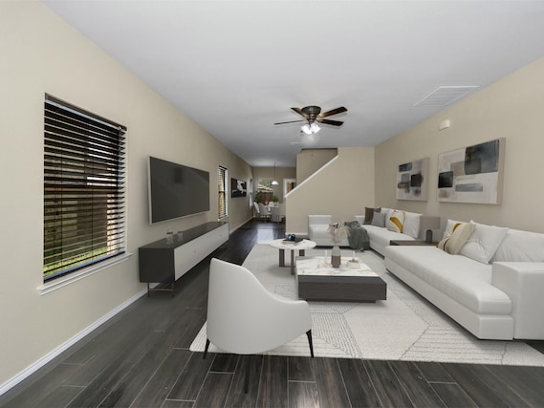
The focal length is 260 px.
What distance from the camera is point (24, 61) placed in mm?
1866

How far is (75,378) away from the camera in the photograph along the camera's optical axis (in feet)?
6.06

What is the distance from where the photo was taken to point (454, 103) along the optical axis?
13.6 feet

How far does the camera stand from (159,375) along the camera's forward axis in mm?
1870

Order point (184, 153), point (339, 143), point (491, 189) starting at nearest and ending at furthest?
1. point (491, 189)
2. point (184, 153)
3. point (339, 143)

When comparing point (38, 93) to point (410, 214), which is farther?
point (410, 214)

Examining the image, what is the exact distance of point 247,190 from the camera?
11.4 metres

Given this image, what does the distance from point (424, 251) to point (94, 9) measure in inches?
172

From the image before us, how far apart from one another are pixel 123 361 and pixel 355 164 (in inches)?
290

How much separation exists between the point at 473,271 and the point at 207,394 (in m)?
2.74

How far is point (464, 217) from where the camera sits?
402cm

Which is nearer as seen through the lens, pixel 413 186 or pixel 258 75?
pixel 258 75

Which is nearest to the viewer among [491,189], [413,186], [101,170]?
[101,170]

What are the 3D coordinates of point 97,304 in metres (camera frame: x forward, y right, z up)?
(2.55, -1.70, -0.97)

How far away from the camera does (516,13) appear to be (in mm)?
2045

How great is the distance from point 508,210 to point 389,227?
2376 millimetres

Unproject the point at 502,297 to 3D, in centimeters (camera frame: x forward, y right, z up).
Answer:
(214, 192, -78)

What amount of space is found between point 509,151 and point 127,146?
15.3ft

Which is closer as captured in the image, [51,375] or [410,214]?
[51,375]

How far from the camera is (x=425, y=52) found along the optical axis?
260 centimetres

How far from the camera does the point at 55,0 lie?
1.97m

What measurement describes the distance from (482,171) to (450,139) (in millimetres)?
961

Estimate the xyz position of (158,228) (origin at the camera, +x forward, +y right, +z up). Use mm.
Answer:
(3759, -1633, -357)
